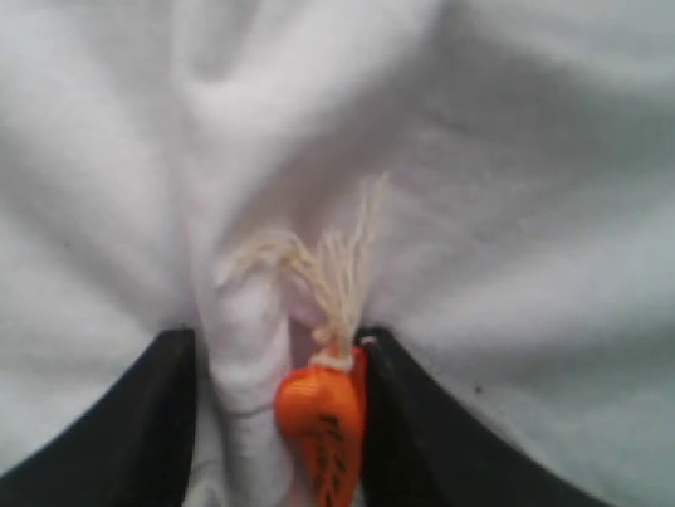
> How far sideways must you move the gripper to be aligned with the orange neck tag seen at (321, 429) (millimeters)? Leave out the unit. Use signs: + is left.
-6
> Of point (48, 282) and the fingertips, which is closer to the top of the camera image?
point (48, 282)
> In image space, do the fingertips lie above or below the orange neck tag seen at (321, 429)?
above
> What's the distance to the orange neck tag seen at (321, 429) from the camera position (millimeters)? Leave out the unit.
101
